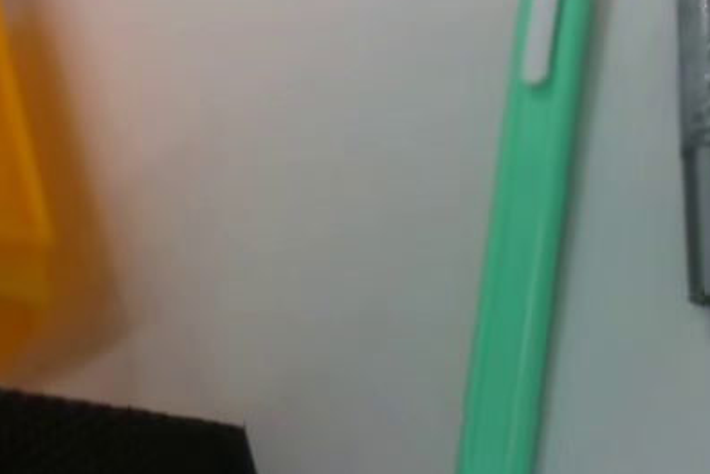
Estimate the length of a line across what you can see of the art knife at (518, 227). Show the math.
Real size ≈ 1.6 cm
Opposite edges: (488, 223), (563, 233)
Apparent size = √((563 - 488)² + (233 - 223)²) = 76 px
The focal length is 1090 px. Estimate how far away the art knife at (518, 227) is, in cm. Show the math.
Depth = focal length × real size / apparent size = 1090 × 1.6 / 76 = 22.9 cm
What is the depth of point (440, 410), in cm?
23.8
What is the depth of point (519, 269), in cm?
22.7
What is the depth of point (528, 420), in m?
0.221
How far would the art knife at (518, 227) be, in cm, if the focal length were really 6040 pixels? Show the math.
Depth = focal length × real size / apparent size = 6040 × 1.6 / 76 = 127.2 cm
